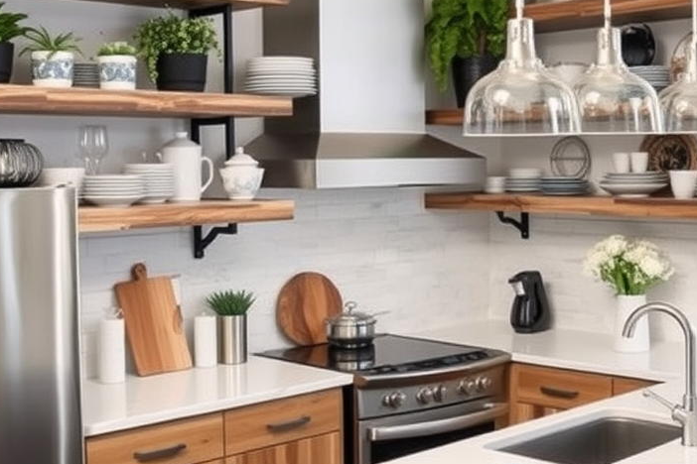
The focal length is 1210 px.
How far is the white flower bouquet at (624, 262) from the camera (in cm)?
470.3
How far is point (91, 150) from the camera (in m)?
3.875
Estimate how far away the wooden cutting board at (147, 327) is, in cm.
418.8
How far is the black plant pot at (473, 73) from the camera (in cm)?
501.6
